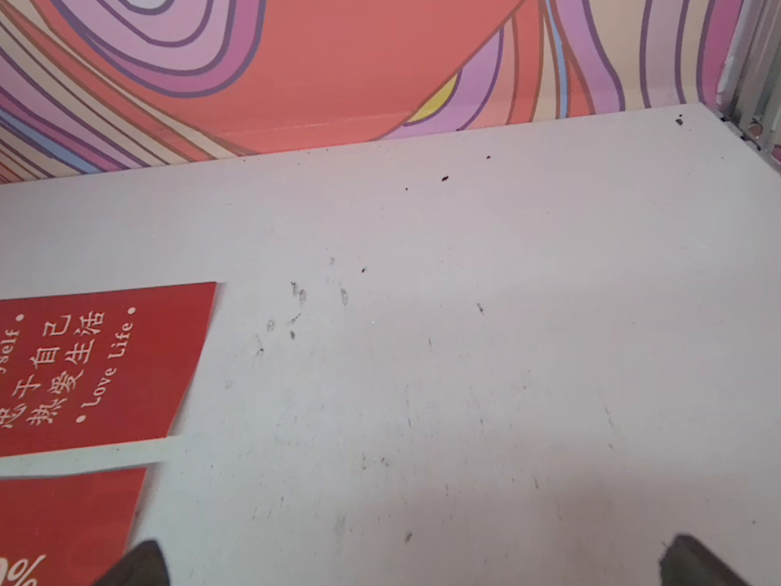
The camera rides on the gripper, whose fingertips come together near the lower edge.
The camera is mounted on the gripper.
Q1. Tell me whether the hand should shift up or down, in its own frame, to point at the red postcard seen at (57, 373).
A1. Shift down.

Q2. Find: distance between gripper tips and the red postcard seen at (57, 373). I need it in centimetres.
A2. Something like 25 cm.

